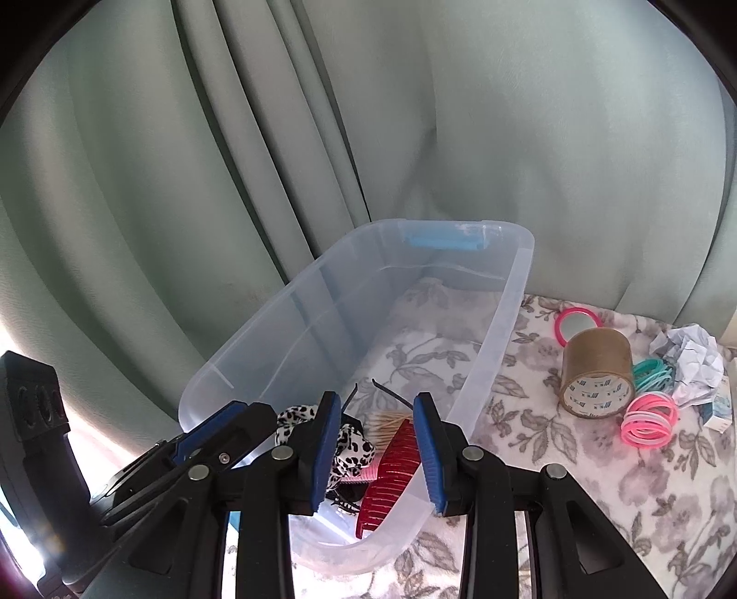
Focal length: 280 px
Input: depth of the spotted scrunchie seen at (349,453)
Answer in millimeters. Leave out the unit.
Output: 212
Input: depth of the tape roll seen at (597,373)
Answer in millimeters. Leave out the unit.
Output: 183
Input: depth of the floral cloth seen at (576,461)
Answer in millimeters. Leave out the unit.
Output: 193
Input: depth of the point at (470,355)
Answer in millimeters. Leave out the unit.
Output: 336
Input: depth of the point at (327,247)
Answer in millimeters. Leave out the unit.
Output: 370
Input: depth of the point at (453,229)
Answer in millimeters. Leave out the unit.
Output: 268
